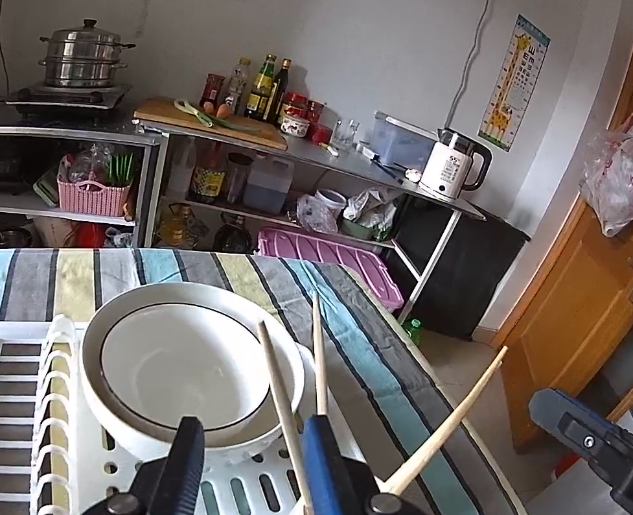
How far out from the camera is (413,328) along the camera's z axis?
5.029 feet

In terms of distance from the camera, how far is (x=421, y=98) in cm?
158.2

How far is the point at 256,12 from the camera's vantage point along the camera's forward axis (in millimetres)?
1272

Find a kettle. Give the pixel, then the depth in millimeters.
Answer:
(459,168), 1268 millimeters

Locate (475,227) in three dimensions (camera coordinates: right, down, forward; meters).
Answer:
(0.743, -0.157, 1.755)

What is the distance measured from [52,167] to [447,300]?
179.2 centimetres

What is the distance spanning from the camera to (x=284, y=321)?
0.449m

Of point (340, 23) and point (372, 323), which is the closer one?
point (372, 323)

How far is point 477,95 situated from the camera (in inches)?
64.11

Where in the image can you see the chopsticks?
[284, 398]

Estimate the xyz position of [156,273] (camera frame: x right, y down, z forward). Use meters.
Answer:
(-0.182, 0.015, 0.432)

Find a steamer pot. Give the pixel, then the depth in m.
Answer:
[86,54], 0.921 m

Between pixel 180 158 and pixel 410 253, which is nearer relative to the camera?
pixel 180 158

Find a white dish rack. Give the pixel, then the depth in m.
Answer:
(11, 463), 0.184 m

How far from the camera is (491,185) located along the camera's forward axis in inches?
74.94

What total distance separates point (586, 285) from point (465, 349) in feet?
2.504

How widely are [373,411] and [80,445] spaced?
0.273 metres

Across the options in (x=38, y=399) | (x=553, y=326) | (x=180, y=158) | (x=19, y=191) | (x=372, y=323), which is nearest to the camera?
(x=38, y=399)

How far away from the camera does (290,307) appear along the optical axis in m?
0.477

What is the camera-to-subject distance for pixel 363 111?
155.0 centimetres

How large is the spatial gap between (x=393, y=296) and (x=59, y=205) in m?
1.166
